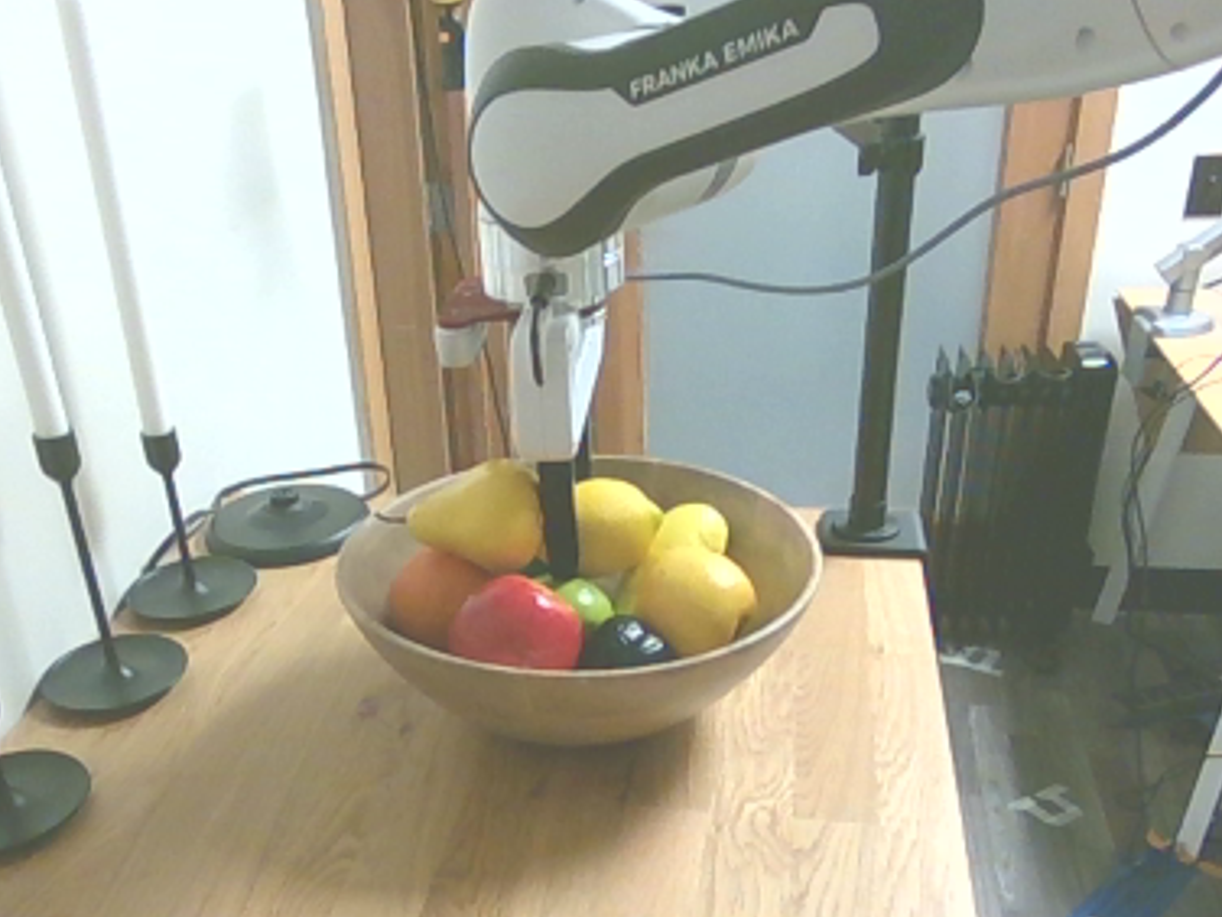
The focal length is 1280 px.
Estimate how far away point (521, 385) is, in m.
0.725
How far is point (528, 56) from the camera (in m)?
0.600
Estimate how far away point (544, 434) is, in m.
0.733
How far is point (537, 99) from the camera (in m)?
0.593
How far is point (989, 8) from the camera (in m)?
0.494
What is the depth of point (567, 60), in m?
0.586
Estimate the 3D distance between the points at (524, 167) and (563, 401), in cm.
15.1
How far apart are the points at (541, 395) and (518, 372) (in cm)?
1.8
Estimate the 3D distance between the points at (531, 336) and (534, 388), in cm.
3.2
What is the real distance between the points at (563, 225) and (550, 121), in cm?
4.8
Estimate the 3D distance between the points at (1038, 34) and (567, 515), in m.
0.386
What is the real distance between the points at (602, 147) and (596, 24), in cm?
13.6
